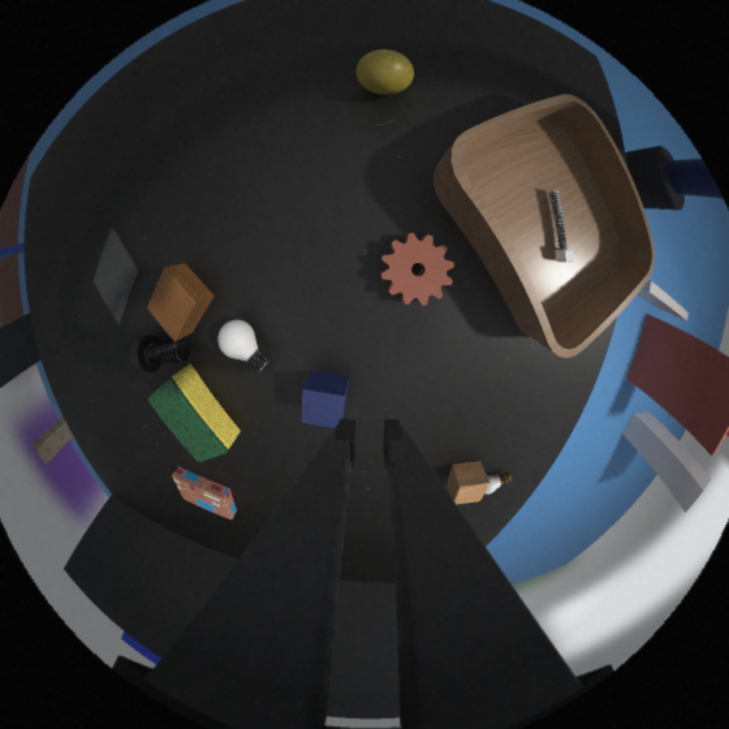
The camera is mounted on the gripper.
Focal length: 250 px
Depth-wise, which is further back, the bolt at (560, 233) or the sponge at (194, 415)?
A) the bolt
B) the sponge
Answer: B) the sponge
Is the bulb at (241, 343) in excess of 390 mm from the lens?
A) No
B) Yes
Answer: A) No
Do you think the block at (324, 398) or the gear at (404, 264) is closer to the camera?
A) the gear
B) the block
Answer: A) the gear
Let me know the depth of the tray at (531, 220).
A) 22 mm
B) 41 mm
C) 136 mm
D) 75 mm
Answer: C) 136 mm
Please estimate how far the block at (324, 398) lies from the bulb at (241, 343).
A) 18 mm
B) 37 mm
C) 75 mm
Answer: C) 75 mm
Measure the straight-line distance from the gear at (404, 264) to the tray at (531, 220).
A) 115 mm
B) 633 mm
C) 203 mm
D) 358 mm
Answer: A) 115 mm
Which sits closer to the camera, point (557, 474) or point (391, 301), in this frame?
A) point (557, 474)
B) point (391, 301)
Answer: B) point (391, 301)
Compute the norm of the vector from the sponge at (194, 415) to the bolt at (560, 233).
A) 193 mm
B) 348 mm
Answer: B) 348 mm
